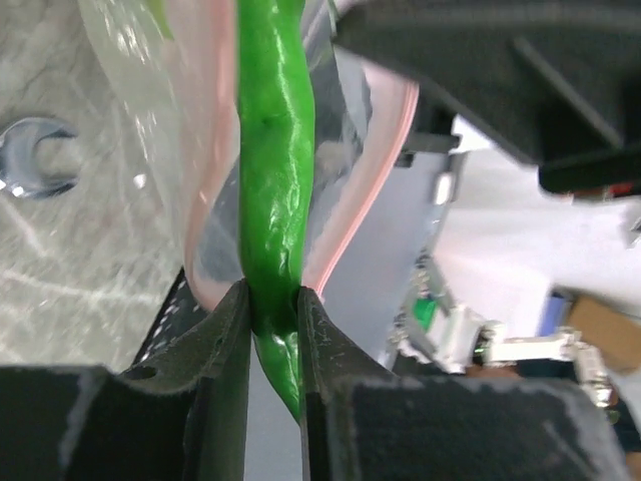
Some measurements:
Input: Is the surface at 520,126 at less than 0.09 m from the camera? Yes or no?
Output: no
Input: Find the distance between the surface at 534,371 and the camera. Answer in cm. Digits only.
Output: 103.8
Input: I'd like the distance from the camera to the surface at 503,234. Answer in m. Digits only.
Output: 1.856
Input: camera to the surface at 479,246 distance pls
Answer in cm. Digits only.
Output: 205.9
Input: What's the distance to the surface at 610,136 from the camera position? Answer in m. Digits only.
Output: 0.114
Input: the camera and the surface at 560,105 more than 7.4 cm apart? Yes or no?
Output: yes
